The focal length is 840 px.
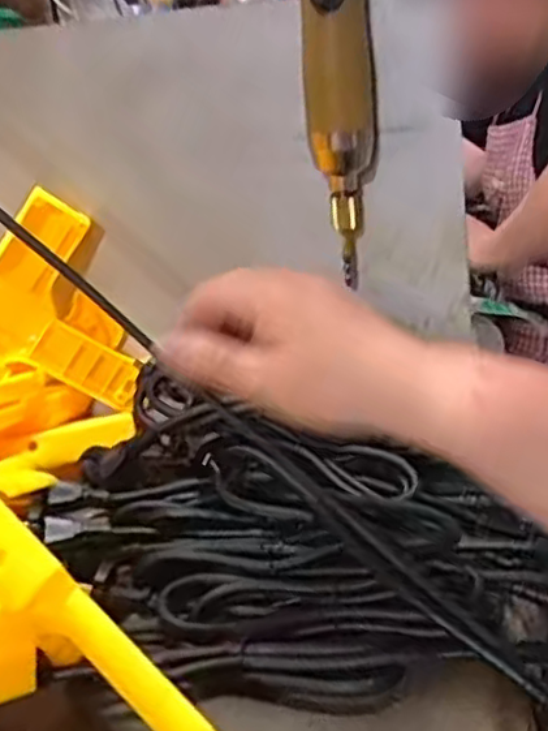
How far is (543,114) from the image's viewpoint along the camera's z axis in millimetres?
1065

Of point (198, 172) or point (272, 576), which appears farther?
point (198, 172)

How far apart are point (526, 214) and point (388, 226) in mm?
432

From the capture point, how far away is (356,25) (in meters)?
0.483

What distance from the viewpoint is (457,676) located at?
39.5 cm

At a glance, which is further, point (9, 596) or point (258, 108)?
point (258, 108)

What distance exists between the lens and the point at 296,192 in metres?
0.564

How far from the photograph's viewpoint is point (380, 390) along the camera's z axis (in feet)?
1.157

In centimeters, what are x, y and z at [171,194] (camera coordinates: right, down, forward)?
(-7.1, -11.9, 58.8)

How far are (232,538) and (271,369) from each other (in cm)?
16.8

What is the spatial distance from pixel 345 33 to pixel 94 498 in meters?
0.318

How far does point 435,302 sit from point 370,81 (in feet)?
0.507

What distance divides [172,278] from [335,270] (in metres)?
0.123

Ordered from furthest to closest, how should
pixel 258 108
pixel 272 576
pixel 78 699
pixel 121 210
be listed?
pixel 121 210, pixel 258 108, pixel 272 576, pixel 78 699

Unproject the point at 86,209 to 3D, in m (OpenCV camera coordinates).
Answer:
(-0.133, -0.111, 0.605)

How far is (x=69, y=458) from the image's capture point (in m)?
0.597

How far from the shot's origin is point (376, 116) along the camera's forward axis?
0.513m

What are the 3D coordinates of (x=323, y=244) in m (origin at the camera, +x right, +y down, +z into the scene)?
(0.034, -0.084, 0.581)

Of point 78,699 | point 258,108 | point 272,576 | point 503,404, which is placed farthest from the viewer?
point 258,108

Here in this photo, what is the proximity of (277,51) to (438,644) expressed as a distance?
0.376 metres

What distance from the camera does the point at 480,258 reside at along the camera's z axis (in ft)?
3.376

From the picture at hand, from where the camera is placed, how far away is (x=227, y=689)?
0.410 meters
